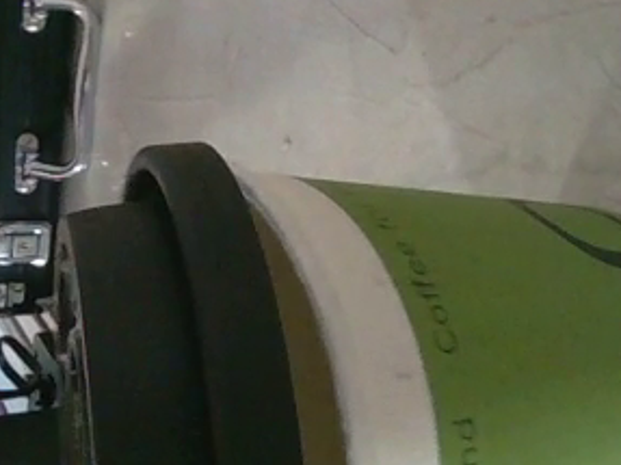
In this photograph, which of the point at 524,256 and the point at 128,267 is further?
the point at 524,256

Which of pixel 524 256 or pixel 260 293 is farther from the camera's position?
pixel 524 256

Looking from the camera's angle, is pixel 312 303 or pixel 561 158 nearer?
pixel 312 303

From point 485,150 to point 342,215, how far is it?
0.370 feet

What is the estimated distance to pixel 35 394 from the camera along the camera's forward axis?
21.18 inches

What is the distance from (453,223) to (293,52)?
17.3 cm

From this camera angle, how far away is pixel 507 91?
0.229 meters

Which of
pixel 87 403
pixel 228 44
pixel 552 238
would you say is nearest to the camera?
pixel 87 403

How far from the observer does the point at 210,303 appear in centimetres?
10.3

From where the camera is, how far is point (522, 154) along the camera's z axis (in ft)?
0.743

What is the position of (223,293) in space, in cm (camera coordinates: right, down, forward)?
(-1.1, 0.7, 10.4)

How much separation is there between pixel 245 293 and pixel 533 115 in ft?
0.456

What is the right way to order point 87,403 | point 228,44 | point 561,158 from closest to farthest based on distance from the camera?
point 87,403 < point 561,158 < point 228,44

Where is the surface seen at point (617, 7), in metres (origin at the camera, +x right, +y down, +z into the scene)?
(0.068, -0.051, 0.203)

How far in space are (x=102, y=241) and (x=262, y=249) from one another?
0.074 feet

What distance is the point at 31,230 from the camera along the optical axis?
0.494 meters

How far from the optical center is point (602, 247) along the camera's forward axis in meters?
0.163

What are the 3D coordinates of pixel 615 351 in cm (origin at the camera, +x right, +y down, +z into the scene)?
(4.9, 1.9, 14.7)

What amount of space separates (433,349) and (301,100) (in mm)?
191

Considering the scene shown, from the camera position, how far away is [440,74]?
0.249m

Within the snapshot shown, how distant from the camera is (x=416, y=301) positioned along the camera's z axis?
0.417ft

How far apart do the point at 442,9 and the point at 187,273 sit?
0.537ft

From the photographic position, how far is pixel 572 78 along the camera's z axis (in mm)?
213
